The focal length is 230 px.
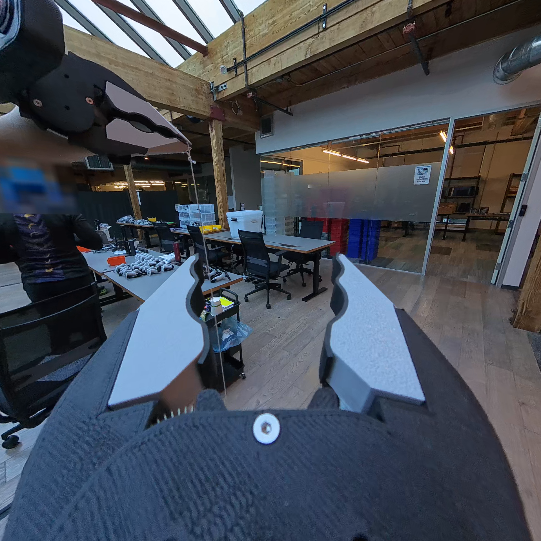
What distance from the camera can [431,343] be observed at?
7.5 centimetres

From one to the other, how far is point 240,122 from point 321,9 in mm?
2440

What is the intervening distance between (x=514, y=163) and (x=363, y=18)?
4.671 m

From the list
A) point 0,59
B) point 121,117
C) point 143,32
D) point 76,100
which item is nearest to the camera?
point 0,59

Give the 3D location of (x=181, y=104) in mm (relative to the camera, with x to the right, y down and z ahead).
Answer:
(-1527, -2867, 3912)

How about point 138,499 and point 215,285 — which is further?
point 215,285

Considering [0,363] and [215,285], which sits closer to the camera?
[0,363]

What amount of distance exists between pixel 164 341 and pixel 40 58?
0.231m

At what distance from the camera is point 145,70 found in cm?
342.0

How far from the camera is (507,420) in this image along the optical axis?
1.456 metres

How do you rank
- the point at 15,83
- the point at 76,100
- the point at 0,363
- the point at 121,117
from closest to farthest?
1. the point at 15,83
2. the point at 76,100
3. the point at 121,117
4. the point at 0,363

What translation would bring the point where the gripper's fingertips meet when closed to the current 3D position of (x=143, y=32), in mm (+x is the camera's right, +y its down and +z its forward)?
(-2512, -4715, 4352)

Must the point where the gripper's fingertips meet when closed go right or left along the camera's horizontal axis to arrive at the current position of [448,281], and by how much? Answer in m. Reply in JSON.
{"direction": "right", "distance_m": 2.912}

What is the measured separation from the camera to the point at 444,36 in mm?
3045

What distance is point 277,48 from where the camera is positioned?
3.284m

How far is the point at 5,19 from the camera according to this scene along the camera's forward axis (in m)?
0.144

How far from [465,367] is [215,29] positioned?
20.316 feet

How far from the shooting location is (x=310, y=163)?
4860mm

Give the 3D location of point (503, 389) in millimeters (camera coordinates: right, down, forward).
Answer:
(1723, 883, 1680)

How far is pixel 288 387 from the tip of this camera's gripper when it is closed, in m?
1.861

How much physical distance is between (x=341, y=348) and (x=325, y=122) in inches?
207.88

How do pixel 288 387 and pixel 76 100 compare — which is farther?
pixel 288 387

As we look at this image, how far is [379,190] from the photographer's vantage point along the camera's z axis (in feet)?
13.480

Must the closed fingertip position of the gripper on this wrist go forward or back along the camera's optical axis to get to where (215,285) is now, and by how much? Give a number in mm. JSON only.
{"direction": "forward", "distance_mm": 1661}

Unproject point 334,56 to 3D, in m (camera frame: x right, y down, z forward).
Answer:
(1.010, -3.360, 3.559)

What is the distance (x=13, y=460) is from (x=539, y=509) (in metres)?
2.767

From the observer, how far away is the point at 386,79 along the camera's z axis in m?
3.603
